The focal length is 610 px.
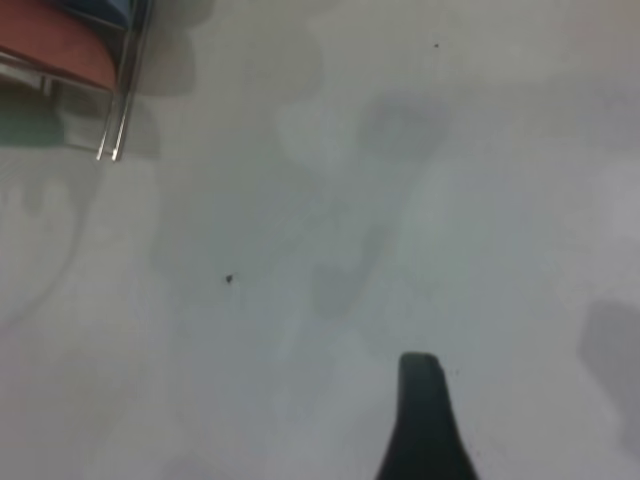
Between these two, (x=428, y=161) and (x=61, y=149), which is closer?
(x=428, y=161)

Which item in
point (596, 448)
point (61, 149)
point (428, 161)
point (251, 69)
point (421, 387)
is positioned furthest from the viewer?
point (61, 149)

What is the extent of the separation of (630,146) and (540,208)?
0.115 feet

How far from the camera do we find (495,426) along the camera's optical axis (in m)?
0.227

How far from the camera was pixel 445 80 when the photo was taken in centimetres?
24.7

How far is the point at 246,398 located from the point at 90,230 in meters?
0.161

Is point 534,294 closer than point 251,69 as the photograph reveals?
Yes

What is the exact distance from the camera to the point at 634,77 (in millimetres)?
206

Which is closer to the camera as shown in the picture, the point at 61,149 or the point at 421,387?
the point at 421,387

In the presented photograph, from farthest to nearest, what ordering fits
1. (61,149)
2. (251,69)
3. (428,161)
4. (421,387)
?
1. (61,149)
2. (251,69)
3. (428,161)
4. (421,387)

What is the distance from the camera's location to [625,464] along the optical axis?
0.200 metres

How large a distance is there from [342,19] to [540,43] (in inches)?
3.61

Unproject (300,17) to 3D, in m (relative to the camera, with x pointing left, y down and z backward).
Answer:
(0.007, -0.109, -0.292)

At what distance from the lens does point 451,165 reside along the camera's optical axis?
0.798ft

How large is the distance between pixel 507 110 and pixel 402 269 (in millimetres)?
74

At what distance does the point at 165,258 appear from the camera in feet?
1.121

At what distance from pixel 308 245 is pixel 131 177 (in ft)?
0.457

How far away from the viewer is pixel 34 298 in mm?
419

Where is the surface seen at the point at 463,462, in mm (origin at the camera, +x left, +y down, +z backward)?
(-21, 31, -87)

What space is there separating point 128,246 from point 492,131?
22.4 cm

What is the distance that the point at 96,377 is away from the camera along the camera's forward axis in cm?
37.3

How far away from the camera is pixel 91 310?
0.380 metres

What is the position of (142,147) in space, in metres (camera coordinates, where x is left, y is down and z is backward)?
(0.101, -0.057, -0.358)
